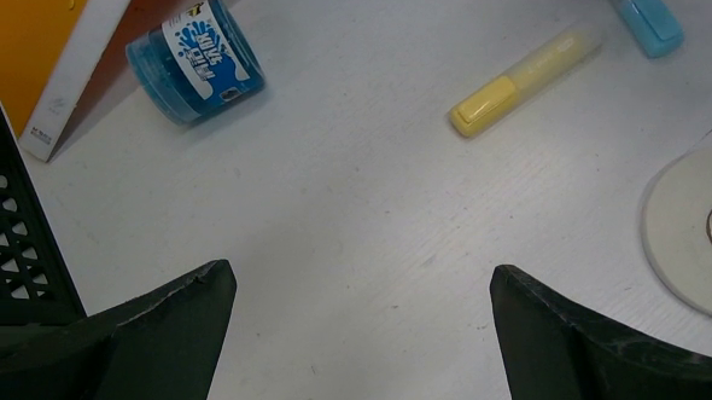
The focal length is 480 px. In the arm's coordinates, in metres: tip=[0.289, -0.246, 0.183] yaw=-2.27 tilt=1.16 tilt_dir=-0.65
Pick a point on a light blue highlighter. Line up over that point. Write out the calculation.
Light blue highlighter: pixel (640, 5)
Spot straight below the gripper: (402, 316)
Offset right in the image: about 0.165 m
Offset up in the image: about 0.202 m
Image right, in the arm's axes = (cos(yaw), sin(yaw)) = (cos(-2.27), sin(-2.27)) = (-0.644, -0.765)
Image up, in the arm's axes = (-sin(yaw), cos(yaw)) = (0.765, -0.644)
Move = offset right * image right + offset up * image up = 0.165 * (-0.644, -0.765) + 0.202 * (0.765, -0.644) = (0.048, -0.256) m
Target = tip + move = (0.289, -0.246) + (0.048, -0.256) = (0.337, -0.502) m
Distance to move = sqrt(0.048^2 + (-0.256)^2) = 0.260 m
Lined up already (within 0.02 m)? 0.260 >= 0.02, so no
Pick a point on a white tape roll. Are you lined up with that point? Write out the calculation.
White tape roll: pixel (706, 210)
Spot straight below the gripper: (402, 316)
Offset right in the image: about 0.189 m
Offset up in the image: about 0.061 m
Image right, in the arm's axes = (cos(yaw), sin(yaw)) = (cos(-2.27), sin(-2.27)) = (-0.644, -0.765)
Image up, in the arm's axes = (-sin(yaw), cos(yaw)) = (0.765, -0.644)
Move = offset right * image right + offset up * image up = 0.189 * (-0.644, -0.765) + 0.061 * (0.765, -0.644) = (-0.075, -0.184) m
Target = tip + move = (0.289, -0.246) + (-0.075, -0.184) = (0.214, -0.430) m
Distance to move = sqrt((-0.075)^2 + (-0.184)^2) = 0.199 m
Lined up (within 0.02 m)? 0.199 >= 0.02, so no
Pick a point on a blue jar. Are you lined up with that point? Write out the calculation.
Blue jar: pixel (194, 64)
Spot straight below the gripper: (402, 316)
Offset right in the image: about -0.129 m
Offset up in the image: about 0.157 m
Image right, in the arm's axes = (cos(yaw), sin(yaw)) = (cos(-2.27), sin(-2.27)) = (-0.644, -0.765)
Image up, in the arm's axes = (-sin(yaw), cos(yaw)) = (0.765, -0.644)
Move = offset right * image right + offset up * image up = -0.129 * (-0.644, -0.765) + 0.157 * (0.765, -0.644) = (0.203, -0.002) m
Target = tip + move = (0.289, -0.246) + (0.203, -0.002) = (0.492, -0.248) m
Distance to move = sqrt(0.203^2 + (-0.002)^2) = 0.203 m
Lined up (within 0.02 m)? 0.203 >= 0.02, so no
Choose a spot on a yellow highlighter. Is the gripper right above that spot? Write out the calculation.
Yellow highlighter: pixel (564, 52)
Spot straight below the gripper: (402, 316)
Offset right in the image: about 0.114 m
Offset up in the image: about 0.173 m
Image right, in the arm's axes = (cos(yaw), sin(yaw)) = (cos(-2.27), sin(-2.27)) = (-0.644, -0.765)
Image up, in the arm's axes = (-sin(yaw), cos(yaw)) = (0.765, -0.644)
Move = offset right * image right + offset up * image up = 0.114 * (-0.644, -0.765) + 0.173 * (0.765, -0.644) = (0.059, -0.199) m
Target = tip + move = (0.289, -0.246) + (0.059, -0.199) = (0.348, -0.445) m
Distance to move = sqrt(0.059^2 + (-0.199)^2) = 0.208 m
Lined up (within 0.02 m)? 0.208 >= 0.02, so no
